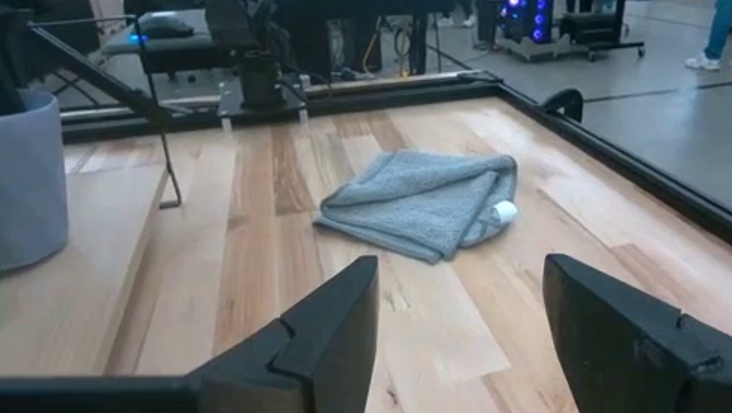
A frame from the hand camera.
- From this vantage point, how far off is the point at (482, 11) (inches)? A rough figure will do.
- 194 in from the camera.
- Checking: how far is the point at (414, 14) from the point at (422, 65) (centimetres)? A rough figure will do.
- ~49 cm
